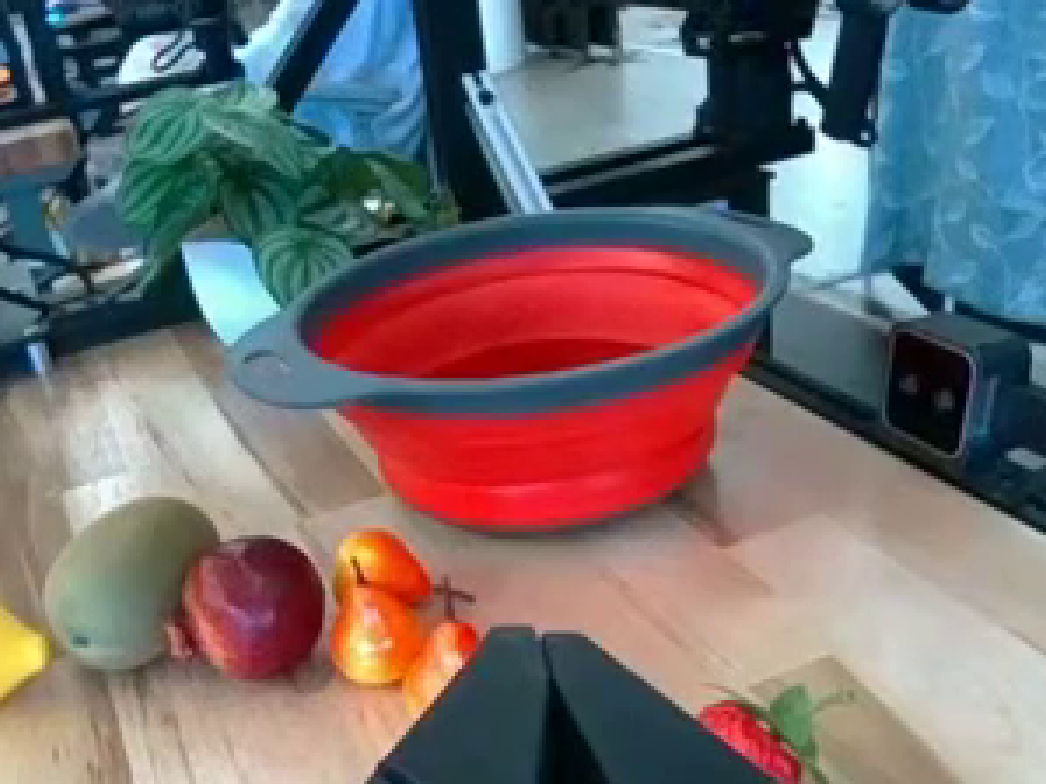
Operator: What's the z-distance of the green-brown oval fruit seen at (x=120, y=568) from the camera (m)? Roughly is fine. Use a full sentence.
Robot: The z-distance from the camera to the green-brown oval fruit seen at (x=120, y=568) is 0.39 m.
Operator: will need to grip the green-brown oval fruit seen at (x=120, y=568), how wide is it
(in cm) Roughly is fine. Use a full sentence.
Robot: The green-brown oval fruit seen at (x=120, y=568) has a width of 4 cm.
